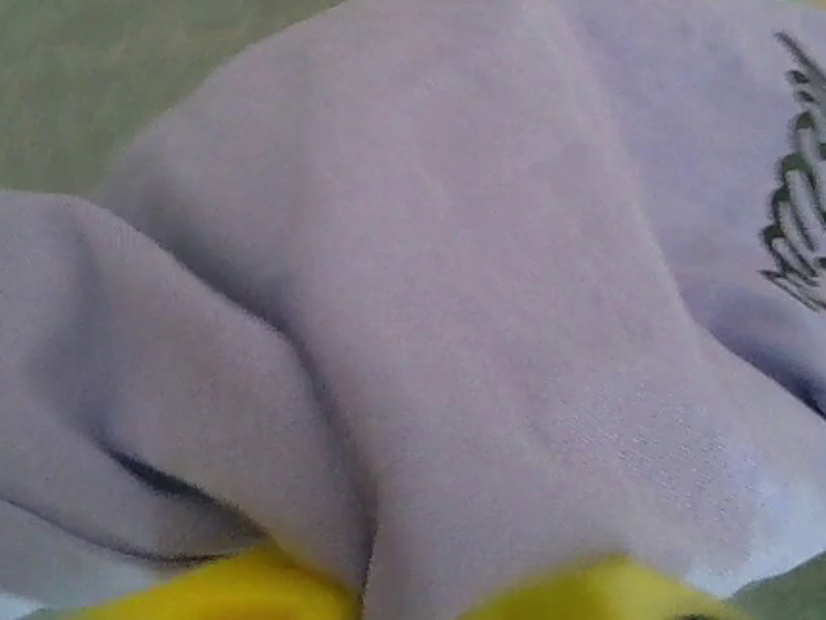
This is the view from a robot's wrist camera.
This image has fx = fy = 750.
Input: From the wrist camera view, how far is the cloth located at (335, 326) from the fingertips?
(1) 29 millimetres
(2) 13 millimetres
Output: (1)
